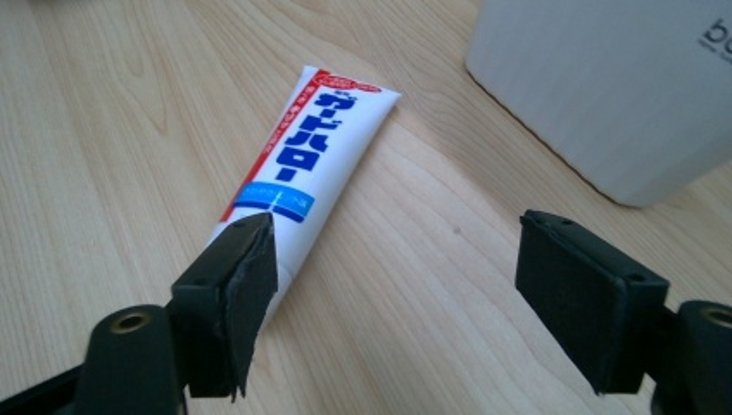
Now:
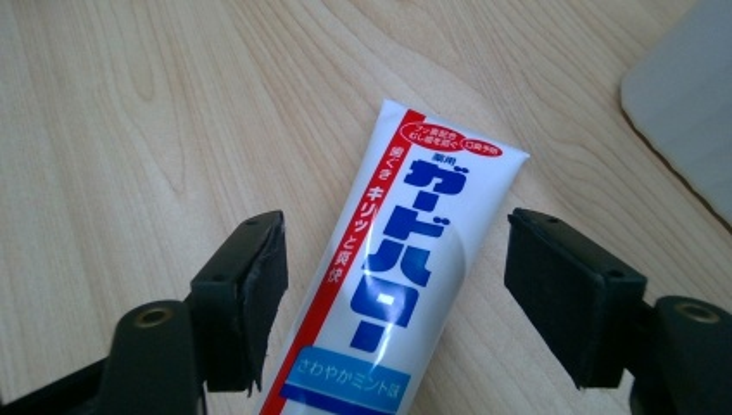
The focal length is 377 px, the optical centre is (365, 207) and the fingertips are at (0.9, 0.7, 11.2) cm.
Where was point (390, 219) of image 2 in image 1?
[304, 121]
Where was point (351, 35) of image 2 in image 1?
[284, 33]
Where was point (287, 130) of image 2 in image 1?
[239, 91]
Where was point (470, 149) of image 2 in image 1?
[359, 88]
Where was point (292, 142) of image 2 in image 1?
[243, 97]
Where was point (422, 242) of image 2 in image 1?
[323, 132]
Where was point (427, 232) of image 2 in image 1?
[327, 127]
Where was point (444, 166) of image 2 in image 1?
[341, 97]
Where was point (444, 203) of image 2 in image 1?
[339, 113]
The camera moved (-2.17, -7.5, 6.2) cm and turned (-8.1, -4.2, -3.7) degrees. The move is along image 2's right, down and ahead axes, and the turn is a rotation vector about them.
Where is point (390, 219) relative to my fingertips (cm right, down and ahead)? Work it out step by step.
In image 1: (304, 121)
Lens distortion: small
Without the rotation = (304, 121) rotated by (8.1, 4.2, 3.7) degrees = (338, 61)
Parallax in y = 61 - 219 = -158 px
Pixels from centre = 61 - 207 = -146 px
Depth = (focal length * move down - pixels from centre * move ahead) / parallax = (377 * (-7.5) - (-146) * 6.2) / (-158) = (-2827.5 - (-905.2)) / (-158) = -1922.3 / (-158) = 12.2 cm
Right of the camera = (x - centre x) * depth / focal length = (390 - 365) * 12.2 / 377 = 0.8 cm
Down from the camera = (y - centre y) * depth / focal length = (219 - 207) * 12.2 / 377 = 0.4 cm
Offset = (right, down, depth) - fingertips = (0.8, 0.4, 12.2) - (0.9, 0.7, 11.2) = (-0.1, -0.3, 1.0) cm
Between the fingers? maybe
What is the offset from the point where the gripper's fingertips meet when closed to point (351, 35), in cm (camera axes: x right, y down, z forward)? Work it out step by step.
In image 1: (284, 33)
Lens distortion: small
Without the rotation = (284, 33) rotated by (8.1, 4.2, 3.7) degrees = (321, -38)
Parallax in y = -38 - 35 = -73 px
Pixels from centre = -38 - 207 = -245 px
Depth = (focal length * move down - pixels from centre * move ahead) / parallax = (377 * (-7.5) - (-245) * 6.2) / (-73) = (-2827.5 - (-1519)) / (-73) = -1308.5 / (-73) = 17.9 cm
Right of the camera = (x - centre x) * depth / focal length = (351 - 365) * 17.9 / 377 = -0.7 cm
Down from the camera = (y - centre y) * depth / focal length = (35 - 207) * 17.9 / 377 = -8.2 cm
Offset = (right, down, depth) - fingertips = (-0.7, -8.2, 17.9) - (0.9, 0.7, 11.2) = (-1.6, -8.9, 6.7) cm
Between the fingers? no
